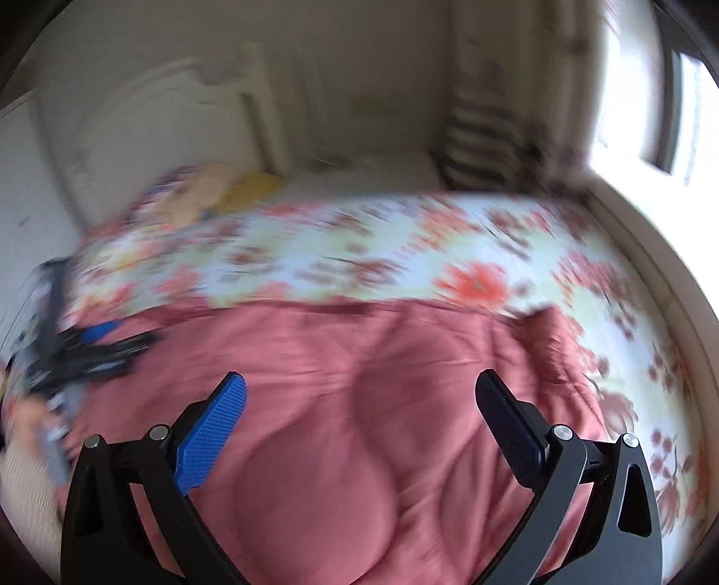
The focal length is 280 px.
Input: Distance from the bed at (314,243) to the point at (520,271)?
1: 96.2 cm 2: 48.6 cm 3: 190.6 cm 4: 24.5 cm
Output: 4
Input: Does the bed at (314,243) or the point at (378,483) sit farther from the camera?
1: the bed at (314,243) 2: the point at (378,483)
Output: 1
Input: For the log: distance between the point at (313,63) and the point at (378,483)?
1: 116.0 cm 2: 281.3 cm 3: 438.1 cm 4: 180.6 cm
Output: 1
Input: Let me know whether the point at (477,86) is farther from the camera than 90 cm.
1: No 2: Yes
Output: 1
